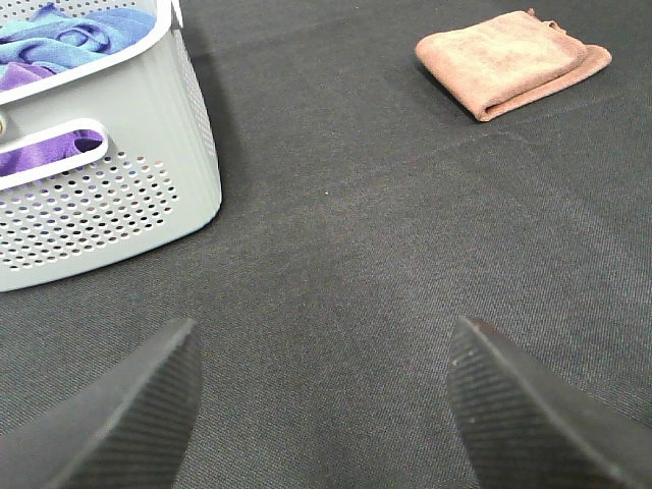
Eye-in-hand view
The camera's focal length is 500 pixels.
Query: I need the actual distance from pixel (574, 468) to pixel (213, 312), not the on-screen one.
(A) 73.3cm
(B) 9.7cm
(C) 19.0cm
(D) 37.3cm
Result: (D) 37.3cm
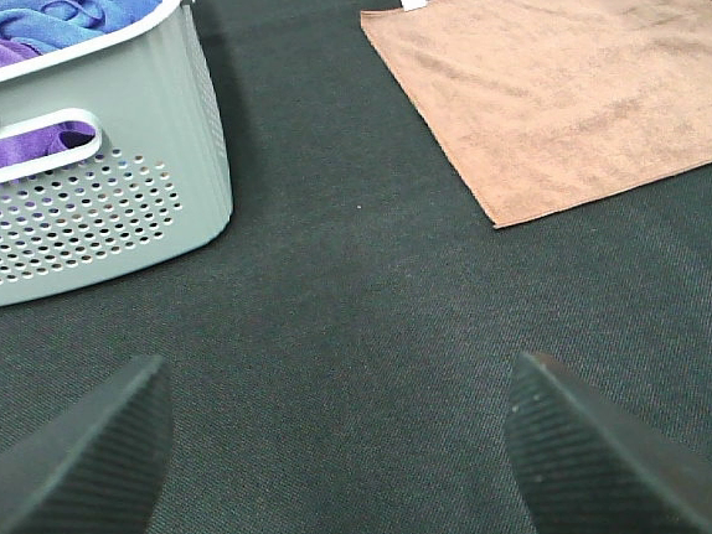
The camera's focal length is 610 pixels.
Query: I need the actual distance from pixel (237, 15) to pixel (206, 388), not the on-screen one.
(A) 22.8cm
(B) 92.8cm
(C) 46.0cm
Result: (C) 46.0cm
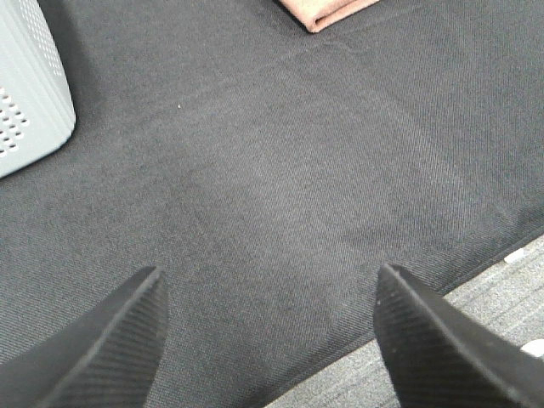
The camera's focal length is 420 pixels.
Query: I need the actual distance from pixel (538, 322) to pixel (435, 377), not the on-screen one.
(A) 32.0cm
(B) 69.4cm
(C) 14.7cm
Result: (A) 32.0cm
